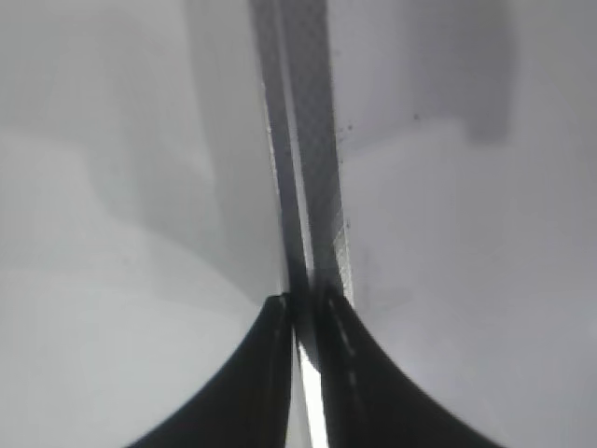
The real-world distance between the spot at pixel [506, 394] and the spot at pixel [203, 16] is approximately 0.13 m.
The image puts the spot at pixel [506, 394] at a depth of 0.14 m.
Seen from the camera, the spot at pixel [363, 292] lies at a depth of 0.12 m.
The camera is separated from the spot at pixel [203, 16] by 0.11 m.
